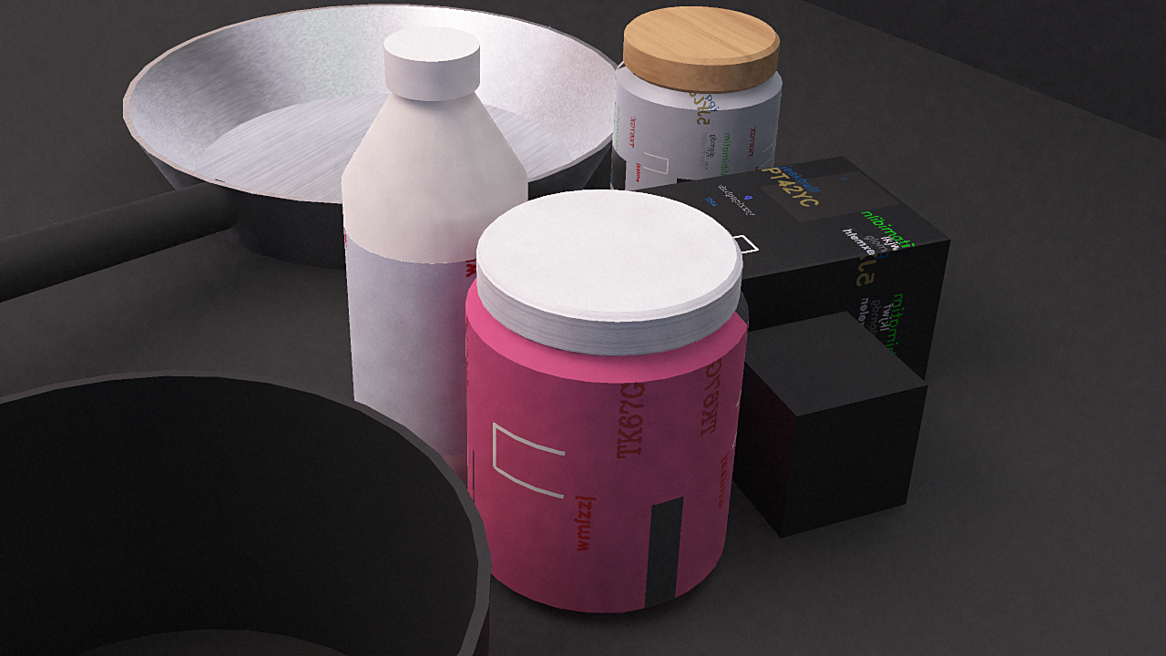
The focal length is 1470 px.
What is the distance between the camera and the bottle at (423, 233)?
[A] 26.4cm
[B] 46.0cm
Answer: [B] 46.0cm
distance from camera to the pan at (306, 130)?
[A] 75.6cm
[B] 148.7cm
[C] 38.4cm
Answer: [A] 75.6cm
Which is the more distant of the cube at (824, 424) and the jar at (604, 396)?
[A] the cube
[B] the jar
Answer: [A] the cube
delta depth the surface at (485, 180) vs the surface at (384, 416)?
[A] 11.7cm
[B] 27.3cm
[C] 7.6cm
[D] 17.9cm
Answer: [C] 7.6cm
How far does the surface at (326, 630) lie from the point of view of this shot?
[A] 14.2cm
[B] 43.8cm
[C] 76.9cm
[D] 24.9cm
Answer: [B] 43.8cm
